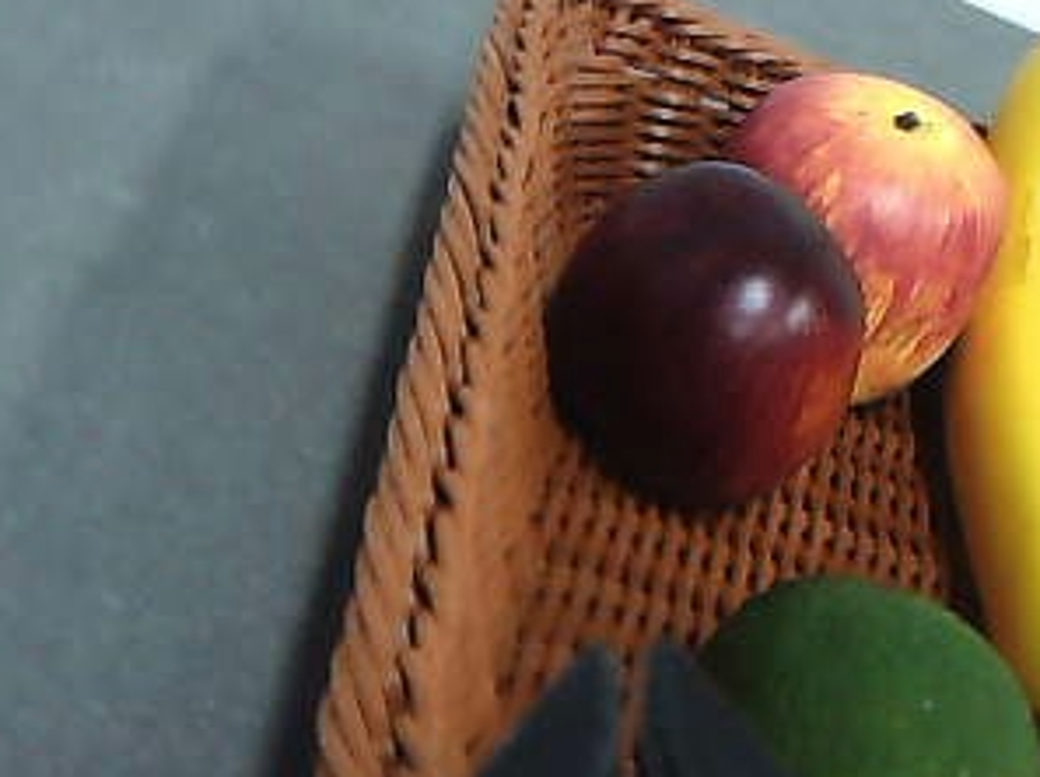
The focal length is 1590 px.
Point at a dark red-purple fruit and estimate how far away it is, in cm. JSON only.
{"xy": [702, 316], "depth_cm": 29.6}
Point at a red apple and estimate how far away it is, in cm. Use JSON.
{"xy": [898, 169], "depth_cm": 34.4}
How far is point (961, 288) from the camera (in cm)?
35.4
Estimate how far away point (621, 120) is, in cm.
40.0
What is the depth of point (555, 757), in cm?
10.1
